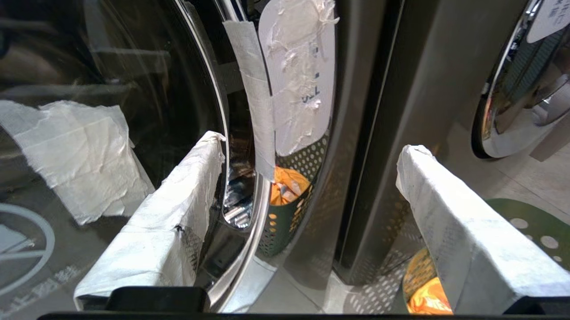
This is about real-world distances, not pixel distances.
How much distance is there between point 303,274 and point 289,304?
2.10 inches

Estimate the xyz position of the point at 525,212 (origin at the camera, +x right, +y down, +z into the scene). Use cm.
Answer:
(33.7, 7.0, 40.0)

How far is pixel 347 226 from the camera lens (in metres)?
0.43

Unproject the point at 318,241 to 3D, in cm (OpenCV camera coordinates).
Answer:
(4.1, 9.7, 35.6)

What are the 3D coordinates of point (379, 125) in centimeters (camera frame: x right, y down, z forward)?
(9.5, -3.8, 29.1)

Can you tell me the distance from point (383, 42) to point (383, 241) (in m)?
0.35

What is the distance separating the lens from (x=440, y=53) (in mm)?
238

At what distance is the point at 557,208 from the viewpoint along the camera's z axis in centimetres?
77.0

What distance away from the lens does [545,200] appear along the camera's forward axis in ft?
2.58

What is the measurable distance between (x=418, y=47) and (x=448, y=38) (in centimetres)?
2.4

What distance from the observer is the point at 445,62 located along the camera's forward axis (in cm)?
24.7

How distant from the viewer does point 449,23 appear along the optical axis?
0.722ft

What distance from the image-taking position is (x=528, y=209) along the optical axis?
1.298ft

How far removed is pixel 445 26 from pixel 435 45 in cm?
1.4

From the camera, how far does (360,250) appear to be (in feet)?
1.56

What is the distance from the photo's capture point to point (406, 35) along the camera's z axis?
0.738ft
